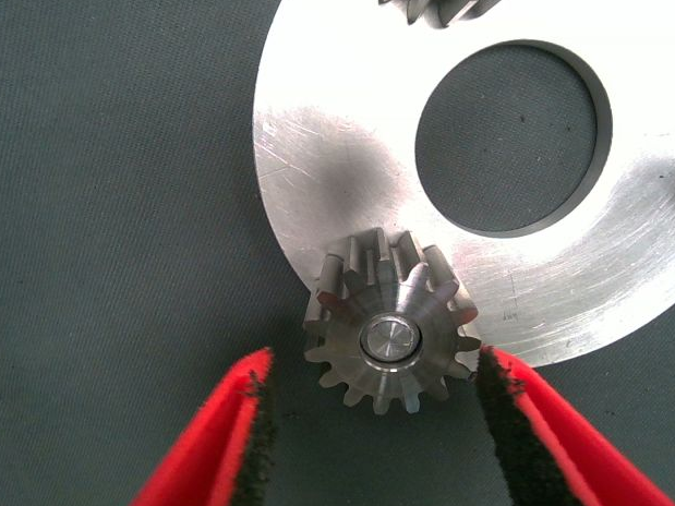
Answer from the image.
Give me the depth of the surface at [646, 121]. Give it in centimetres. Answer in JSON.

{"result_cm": 10.5}

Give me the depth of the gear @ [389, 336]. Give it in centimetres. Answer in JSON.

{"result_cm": 9.9}

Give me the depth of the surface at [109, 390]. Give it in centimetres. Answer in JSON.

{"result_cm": 14.5}

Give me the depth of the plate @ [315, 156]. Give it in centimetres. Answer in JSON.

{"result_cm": 11.2}

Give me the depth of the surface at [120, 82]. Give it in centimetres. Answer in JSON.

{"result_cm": 11.5}

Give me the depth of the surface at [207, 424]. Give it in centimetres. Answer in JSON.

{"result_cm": 6.7}

